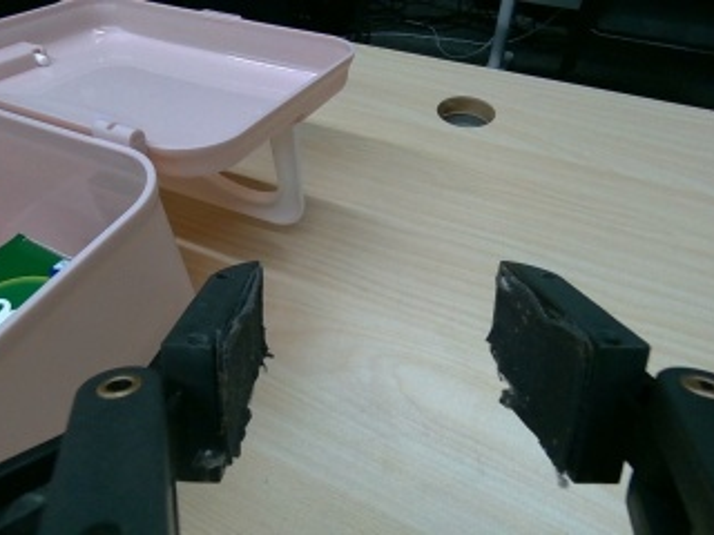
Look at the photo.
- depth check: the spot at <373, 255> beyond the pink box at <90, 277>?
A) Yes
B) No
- A
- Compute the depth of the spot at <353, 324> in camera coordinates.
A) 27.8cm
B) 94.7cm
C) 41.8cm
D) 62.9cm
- A
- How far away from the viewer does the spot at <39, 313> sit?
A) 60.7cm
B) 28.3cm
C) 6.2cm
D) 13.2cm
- D
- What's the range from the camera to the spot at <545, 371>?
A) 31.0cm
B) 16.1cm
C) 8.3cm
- C
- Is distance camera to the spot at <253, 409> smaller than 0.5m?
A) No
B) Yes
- B
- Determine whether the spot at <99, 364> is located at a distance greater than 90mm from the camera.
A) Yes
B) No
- A
